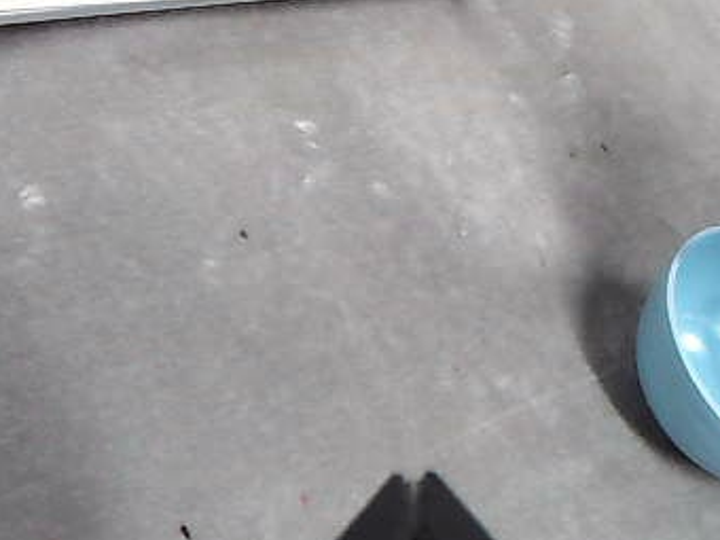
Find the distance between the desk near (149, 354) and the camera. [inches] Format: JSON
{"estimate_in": 13.9}
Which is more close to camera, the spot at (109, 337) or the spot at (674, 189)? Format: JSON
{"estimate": "spot at (109, 337)"}
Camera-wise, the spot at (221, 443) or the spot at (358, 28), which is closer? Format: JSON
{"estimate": "spot at (221, 443)"}
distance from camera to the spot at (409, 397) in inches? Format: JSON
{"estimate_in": 15.2}
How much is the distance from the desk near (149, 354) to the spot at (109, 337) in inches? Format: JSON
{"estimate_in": 0.6}
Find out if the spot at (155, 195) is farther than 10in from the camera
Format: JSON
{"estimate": true}
